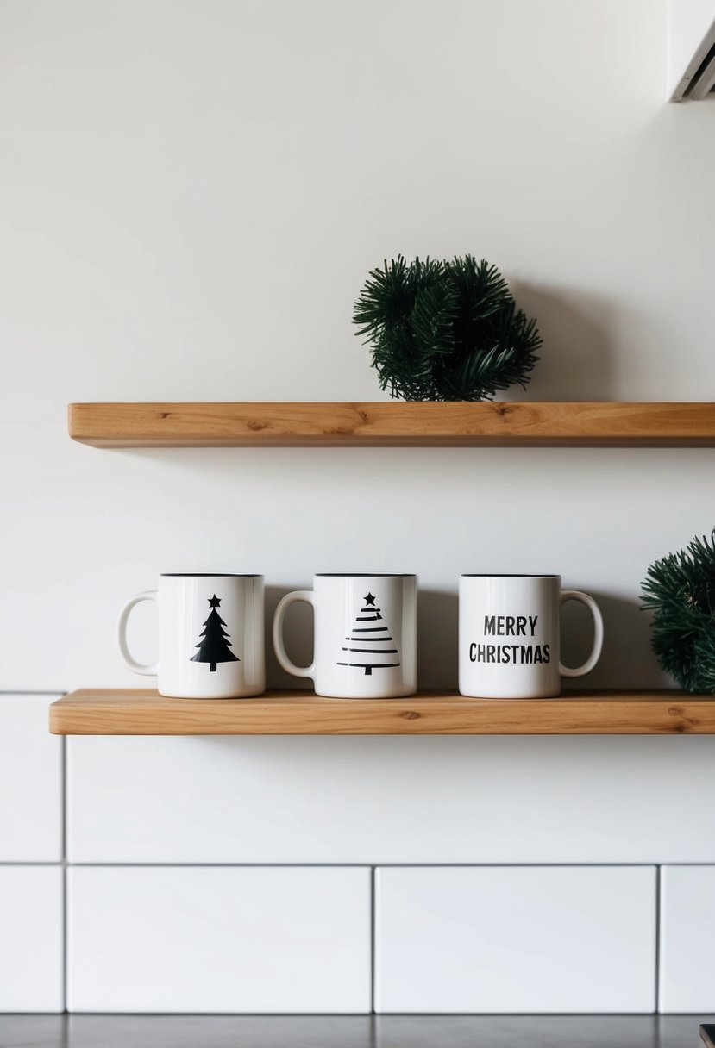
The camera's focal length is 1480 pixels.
Relative to the camera, the mug with striped christmas tree at column 358, row 635 sits at a depth of 115 cm.
The real width of the green pine sprig at column 444, row 330 is roughly 15 cm.
The white ceramic mug at column 204, row 635 is roughly 12 cm across.
The mug with striped christmas tree at column 358, row 635 has a width of 11 cm.
In camera coordinates, the white ceramic mug at column 204, row 635 has a depth of 115 cm.
